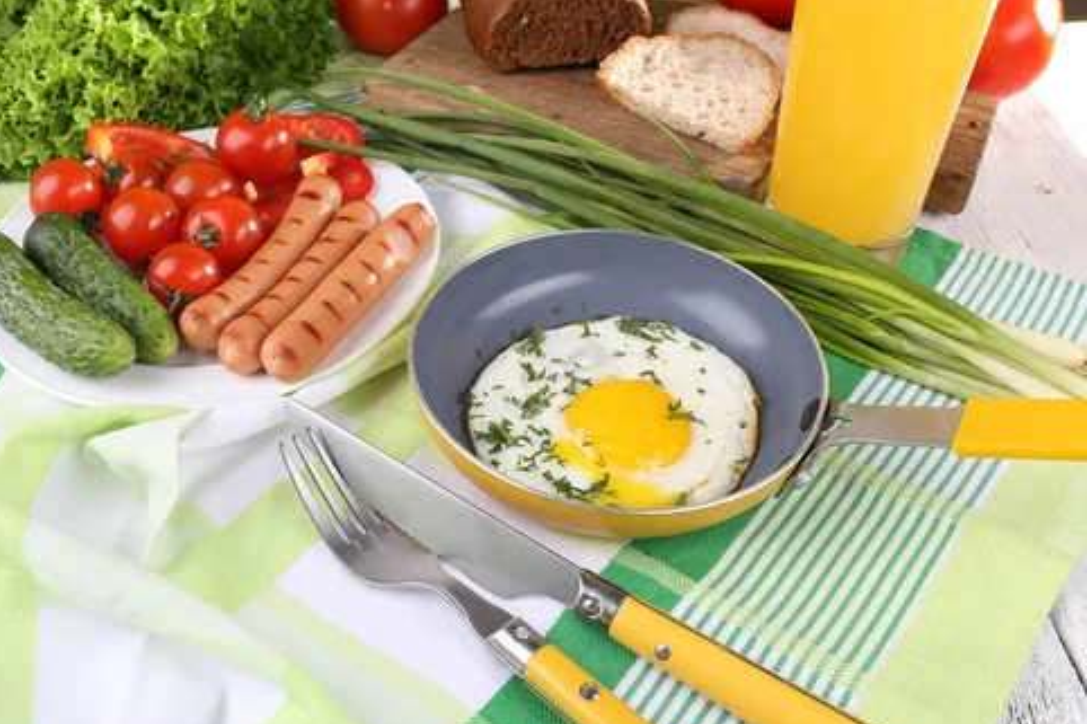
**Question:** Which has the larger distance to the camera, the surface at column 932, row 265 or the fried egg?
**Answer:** The surface at column 932, row 265.

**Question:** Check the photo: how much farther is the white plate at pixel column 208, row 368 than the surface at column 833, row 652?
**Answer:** 114 millimetres.

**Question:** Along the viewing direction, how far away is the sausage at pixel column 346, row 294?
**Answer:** 710 millimetres.

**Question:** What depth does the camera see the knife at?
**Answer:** 587 millimetres.

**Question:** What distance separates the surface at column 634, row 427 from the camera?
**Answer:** 636 millimetres.

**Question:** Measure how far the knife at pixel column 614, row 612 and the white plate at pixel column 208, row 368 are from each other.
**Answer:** 208 millimetres.

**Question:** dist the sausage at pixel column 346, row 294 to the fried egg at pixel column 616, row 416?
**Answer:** 131 millimetres.

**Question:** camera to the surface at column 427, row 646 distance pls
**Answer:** 602 millimetres.

